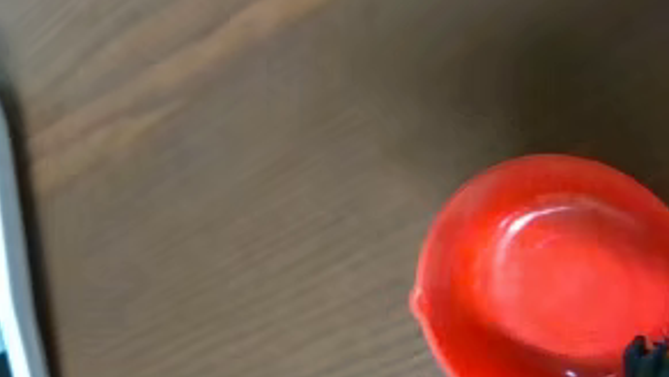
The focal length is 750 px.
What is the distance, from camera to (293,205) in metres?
0.260

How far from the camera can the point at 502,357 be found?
19.3cm

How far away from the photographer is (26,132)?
13.65 inches

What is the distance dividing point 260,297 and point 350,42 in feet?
0.308

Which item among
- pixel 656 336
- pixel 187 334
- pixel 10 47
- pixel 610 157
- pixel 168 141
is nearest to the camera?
pixel 656 336

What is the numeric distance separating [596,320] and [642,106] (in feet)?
0.203

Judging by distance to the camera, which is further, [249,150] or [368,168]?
[249,150]

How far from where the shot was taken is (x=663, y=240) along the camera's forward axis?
0.572ft

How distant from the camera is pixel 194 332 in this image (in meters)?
0.272

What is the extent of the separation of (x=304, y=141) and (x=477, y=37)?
0.219 ft

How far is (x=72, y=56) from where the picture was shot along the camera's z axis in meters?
0.339

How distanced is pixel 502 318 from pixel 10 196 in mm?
229

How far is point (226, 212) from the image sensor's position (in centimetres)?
27.4

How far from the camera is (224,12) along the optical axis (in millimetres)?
294

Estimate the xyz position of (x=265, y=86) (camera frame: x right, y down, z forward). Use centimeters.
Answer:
(-2.6, -3.8, 27.6)

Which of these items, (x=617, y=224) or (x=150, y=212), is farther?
(x=150, y=212)

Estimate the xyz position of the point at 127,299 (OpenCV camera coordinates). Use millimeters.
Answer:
(-84, 45, 292)

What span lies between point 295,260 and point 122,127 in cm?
10.8

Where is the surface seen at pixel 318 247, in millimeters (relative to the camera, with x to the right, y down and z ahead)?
(-6, 20, 252)

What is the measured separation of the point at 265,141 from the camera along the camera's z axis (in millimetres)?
271

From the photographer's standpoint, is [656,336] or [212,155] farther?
[212,155]

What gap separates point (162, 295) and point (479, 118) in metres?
0.136

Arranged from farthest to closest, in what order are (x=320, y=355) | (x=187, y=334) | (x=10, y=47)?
(x=10, y=47) > (x=187, y=334) > (x=320, y=355)
